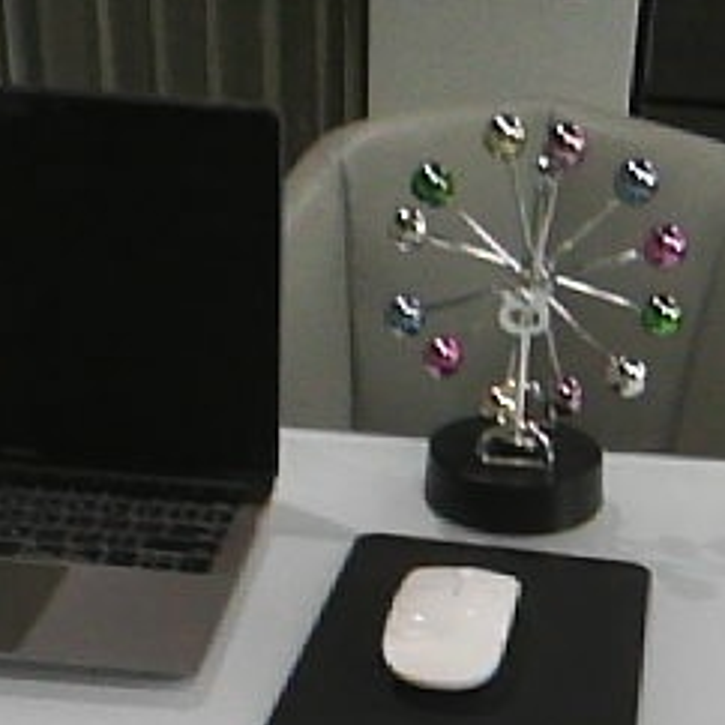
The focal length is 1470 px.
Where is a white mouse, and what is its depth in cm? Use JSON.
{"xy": [450, 618], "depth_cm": 70.6}
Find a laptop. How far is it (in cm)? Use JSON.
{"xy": [19, 378], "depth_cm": 85.2}
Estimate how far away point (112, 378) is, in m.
0.85
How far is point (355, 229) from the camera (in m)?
1.09
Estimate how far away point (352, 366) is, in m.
1.10
